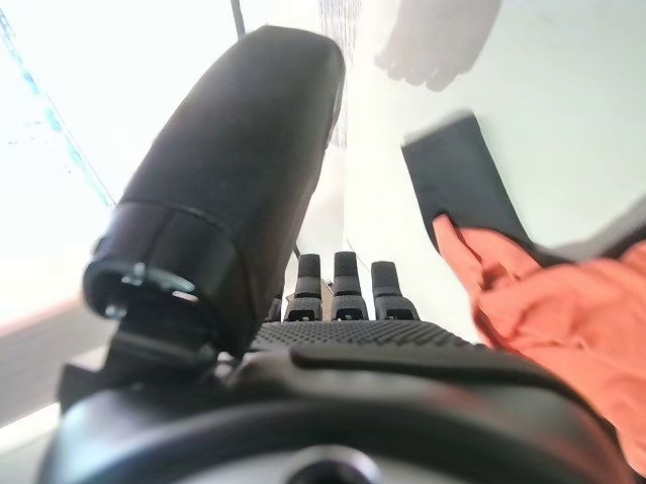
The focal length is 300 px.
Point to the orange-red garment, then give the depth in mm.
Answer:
[566, 323], 285 mm

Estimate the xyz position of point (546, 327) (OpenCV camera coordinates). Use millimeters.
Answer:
(207, 80, 302)

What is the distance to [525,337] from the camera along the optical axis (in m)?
0.327

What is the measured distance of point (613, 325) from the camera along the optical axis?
0.250 meters

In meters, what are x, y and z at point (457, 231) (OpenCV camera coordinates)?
(0.160, -0.012, 0.382)

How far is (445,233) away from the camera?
1.259 ft

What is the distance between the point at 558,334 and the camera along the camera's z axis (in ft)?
0.957

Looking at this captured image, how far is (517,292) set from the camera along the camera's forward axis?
0.324m

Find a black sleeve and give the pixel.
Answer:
[461, 193]

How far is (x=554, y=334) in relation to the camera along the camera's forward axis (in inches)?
11.60

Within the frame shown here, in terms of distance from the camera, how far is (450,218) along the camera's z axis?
1.307 feet

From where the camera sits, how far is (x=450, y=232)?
14.99 inches
